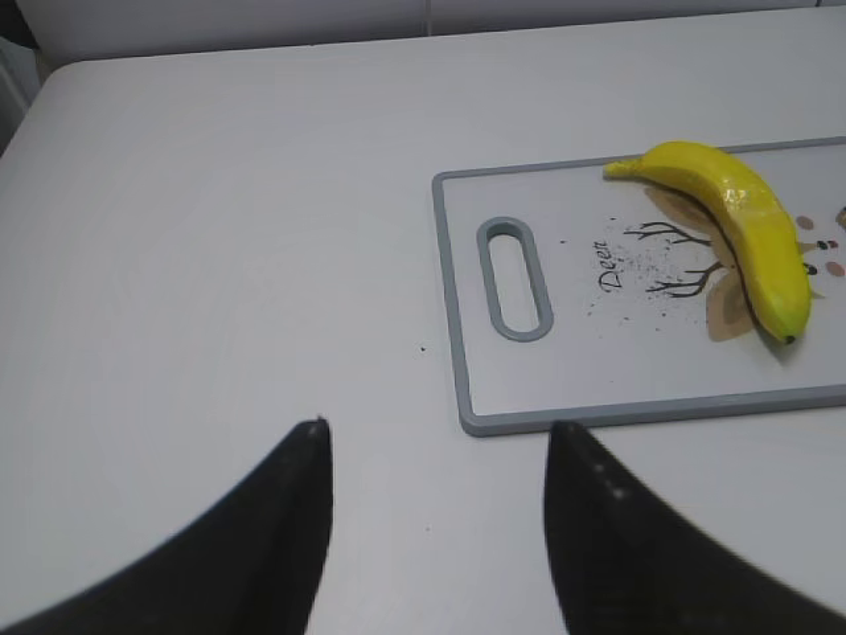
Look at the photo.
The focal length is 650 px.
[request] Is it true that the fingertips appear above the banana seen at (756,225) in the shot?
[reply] no
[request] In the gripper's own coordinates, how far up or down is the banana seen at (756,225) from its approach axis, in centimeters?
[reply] down 3
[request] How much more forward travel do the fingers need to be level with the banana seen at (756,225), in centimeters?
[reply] 31
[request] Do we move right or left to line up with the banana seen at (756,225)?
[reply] right
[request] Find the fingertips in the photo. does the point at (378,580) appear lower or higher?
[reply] lower
